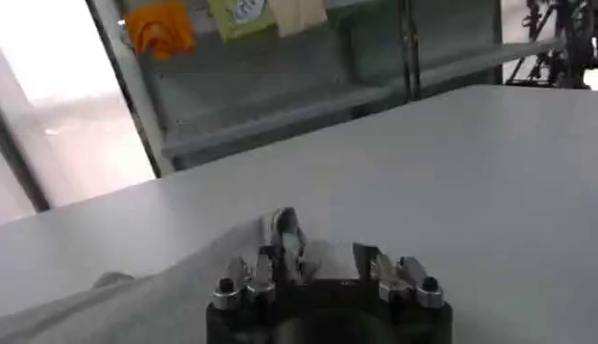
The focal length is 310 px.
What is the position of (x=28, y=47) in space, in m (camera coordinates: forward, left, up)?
(1.336, 1.171, 0.547)

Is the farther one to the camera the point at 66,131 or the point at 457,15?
the point at 457,15

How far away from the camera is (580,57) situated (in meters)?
1.737

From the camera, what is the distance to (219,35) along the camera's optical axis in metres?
0.997

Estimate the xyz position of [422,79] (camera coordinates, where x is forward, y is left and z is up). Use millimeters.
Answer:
(1302, -533, 394)

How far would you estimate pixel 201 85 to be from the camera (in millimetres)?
1368

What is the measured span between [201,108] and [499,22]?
1787 mm

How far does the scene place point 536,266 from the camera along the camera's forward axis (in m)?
0.222

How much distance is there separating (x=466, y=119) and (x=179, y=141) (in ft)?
2.950

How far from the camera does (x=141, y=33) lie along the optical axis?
3.011ft

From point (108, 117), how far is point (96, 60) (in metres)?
0.263

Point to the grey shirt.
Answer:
[286,229]

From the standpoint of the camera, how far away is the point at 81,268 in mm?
339

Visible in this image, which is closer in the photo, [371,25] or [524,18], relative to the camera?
[371,25]

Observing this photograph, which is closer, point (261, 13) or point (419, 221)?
point (419, 221)

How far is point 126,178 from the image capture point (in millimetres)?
1614

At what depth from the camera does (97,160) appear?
1553 millimetres

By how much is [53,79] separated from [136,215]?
4.565 feet
